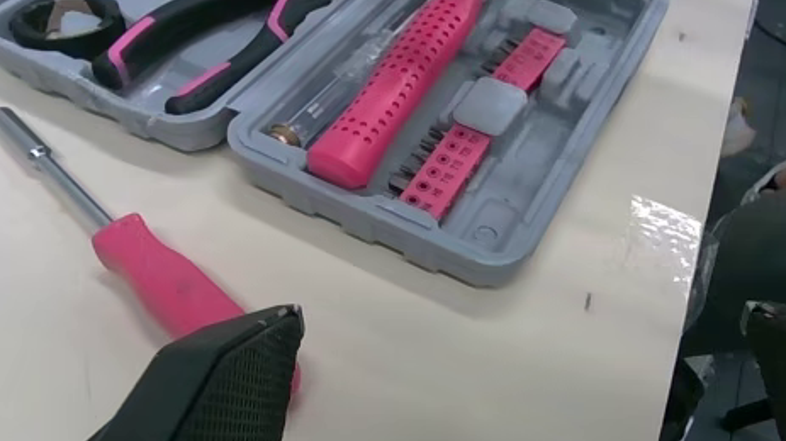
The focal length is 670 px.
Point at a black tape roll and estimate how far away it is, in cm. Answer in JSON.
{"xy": [36, 21], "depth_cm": 27.7}
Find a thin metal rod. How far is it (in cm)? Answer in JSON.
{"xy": [5, 121], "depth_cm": 25.3}
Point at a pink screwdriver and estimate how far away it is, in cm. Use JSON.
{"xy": [182, 299], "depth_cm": 19.7}
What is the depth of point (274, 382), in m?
0.092
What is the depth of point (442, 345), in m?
0.216
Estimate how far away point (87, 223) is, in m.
0.233
